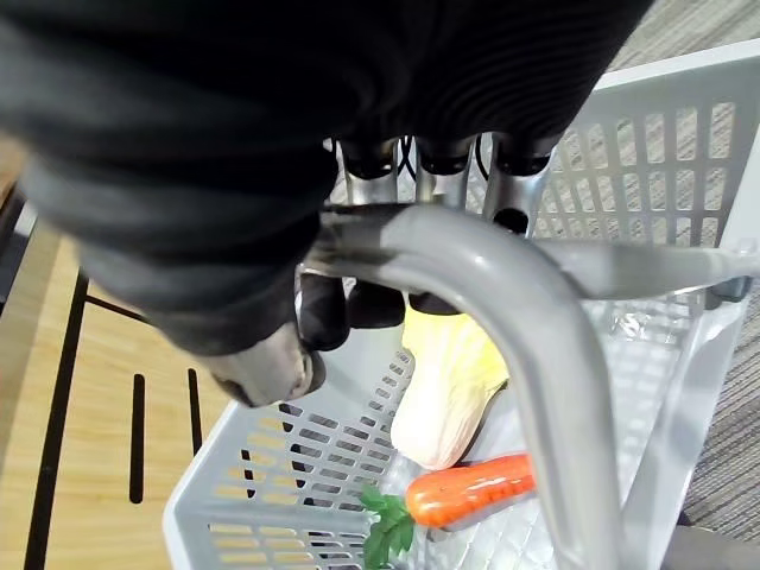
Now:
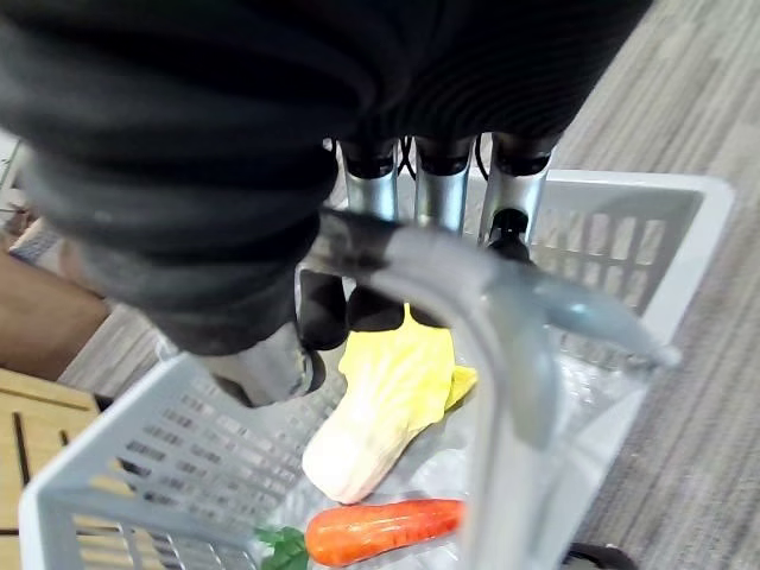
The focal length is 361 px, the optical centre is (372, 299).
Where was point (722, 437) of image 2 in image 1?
out of view
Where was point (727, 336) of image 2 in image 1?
out of view
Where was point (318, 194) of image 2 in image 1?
on the gripper
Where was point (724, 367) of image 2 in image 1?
out of view
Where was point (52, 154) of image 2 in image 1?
on the gripper
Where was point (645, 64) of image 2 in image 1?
out of view
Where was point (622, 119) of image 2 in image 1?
out of view
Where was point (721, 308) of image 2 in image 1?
out of view
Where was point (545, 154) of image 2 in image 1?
on the gripper
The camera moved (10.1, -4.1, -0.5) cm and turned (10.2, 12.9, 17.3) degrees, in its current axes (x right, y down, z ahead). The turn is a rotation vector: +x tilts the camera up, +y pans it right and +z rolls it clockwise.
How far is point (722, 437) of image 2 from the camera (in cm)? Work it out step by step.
Same point in image 1: out of view, so can't triangulate
Depth by eye ≈ 39.0 cm
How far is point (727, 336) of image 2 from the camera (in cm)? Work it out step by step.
Same point in image 1: out of view, so can't triangulate
Depth by eye ≈ 42.9 cm
